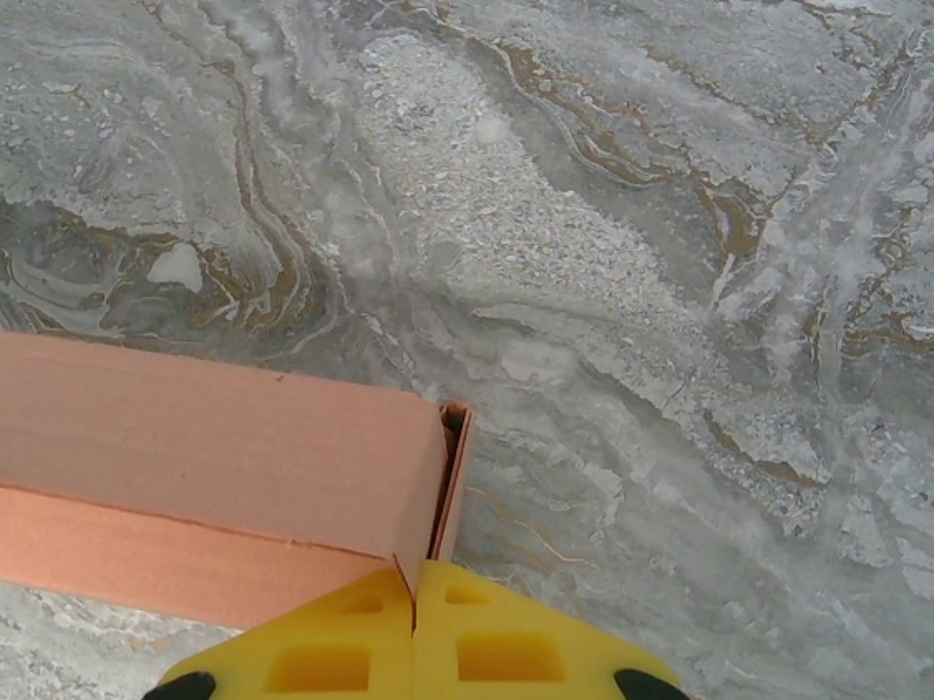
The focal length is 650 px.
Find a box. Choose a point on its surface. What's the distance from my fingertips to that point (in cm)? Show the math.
Where the fingertips would meet: pixel (412, 601), depth ≈ 9.3 cm
Box: pixel (179, 486), depth ≈ 9.2 cm
Ahead = object depth − fingertip depth = 9.2 − 9.3 = -0.1 cm
Right of the fingertips ≈ -3.3 cm
Down from the fingertips ≈ -1.7 cm
Straight-line distance = √(ahead² + right² + down²) = √((-0.1)² + (-3.3)² + (-1.7)²) = 3.7 cm
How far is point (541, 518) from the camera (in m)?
0.199
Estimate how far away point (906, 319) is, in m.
0.208
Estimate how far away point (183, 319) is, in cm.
23.1
